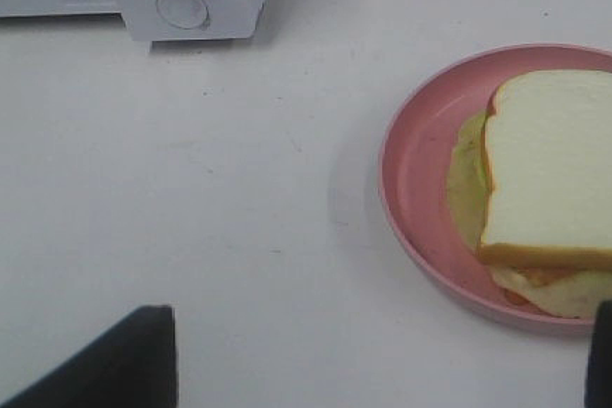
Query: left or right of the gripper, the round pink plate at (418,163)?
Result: right
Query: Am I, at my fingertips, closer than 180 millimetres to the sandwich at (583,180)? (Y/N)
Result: N
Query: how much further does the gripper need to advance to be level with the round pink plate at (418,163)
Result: ~32.2 centimetres
